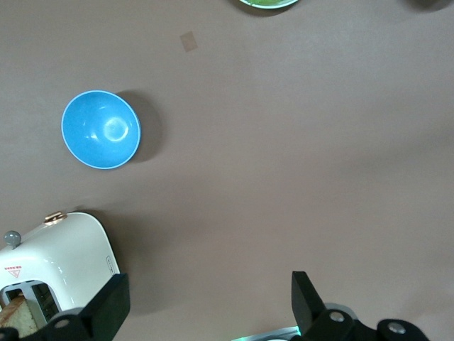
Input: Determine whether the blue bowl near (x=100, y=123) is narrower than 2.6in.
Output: No
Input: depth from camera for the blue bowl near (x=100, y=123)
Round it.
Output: I'd say 51cm.
